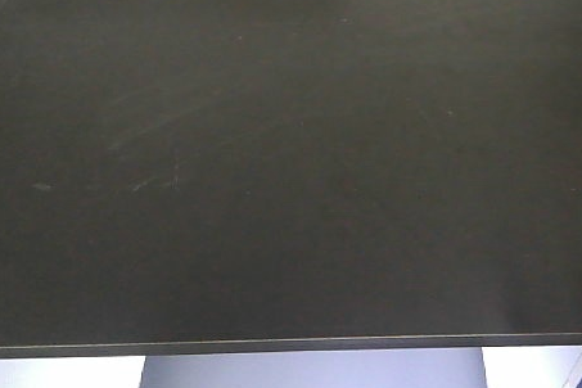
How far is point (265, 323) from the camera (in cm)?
55.6
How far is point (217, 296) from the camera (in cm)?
57.5
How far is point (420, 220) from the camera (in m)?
0.63
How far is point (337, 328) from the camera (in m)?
0.55
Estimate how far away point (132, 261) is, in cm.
60.1
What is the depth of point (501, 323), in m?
0.56
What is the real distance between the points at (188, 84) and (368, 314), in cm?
37.3
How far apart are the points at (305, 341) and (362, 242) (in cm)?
11.2
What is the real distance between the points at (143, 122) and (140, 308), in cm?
24.0
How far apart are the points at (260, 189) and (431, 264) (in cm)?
19.4
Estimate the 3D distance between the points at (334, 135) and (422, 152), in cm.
9.9
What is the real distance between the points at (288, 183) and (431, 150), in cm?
15.6
